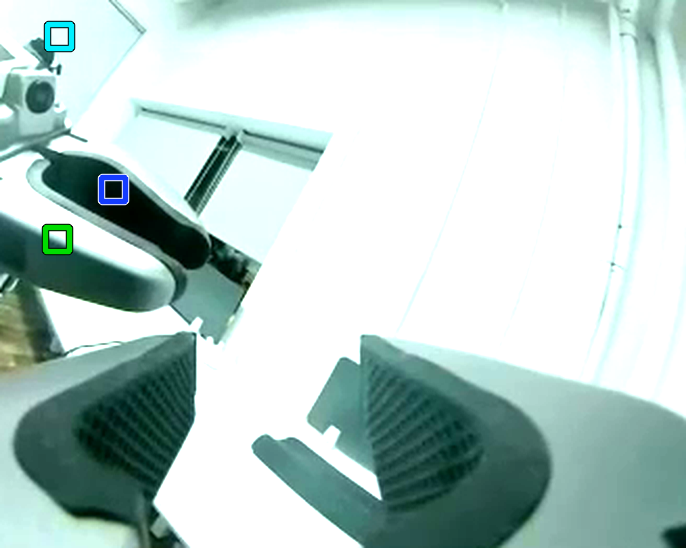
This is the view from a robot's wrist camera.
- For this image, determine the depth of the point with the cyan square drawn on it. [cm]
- 127.1 centimetres.
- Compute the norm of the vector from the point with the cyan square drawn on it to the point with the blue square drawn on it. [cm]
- 273.2 centimetres.
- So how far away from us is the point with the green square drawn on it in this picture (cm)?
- 8.1 centimetres.
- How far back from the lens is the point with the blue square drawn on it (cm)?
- 13.8 centimetres.
